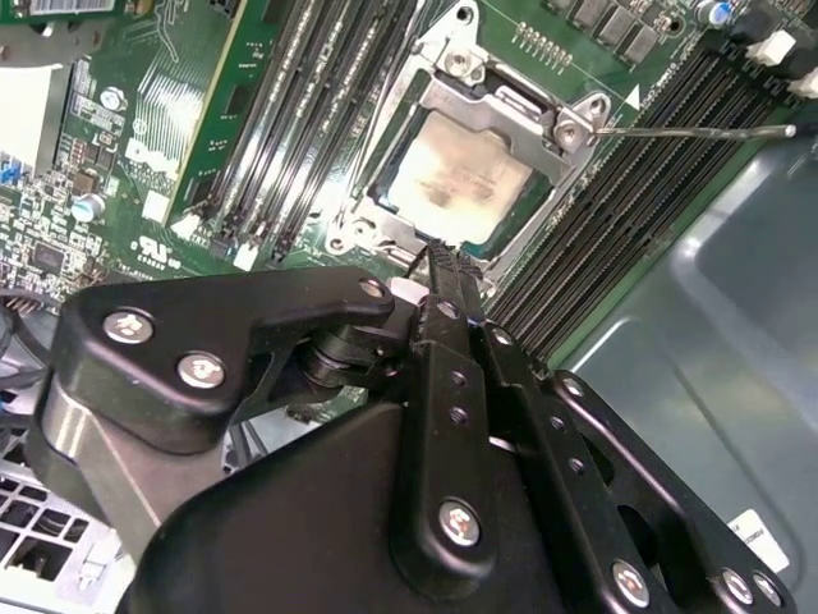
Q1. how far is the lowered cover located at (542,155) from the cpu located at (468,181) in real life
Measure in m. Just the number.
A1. 0.027

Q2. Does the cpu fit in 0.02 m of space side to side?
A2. no

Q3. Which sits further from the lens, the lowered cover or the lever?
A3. lowered cover

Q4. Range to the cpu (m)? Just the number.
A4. 0.185

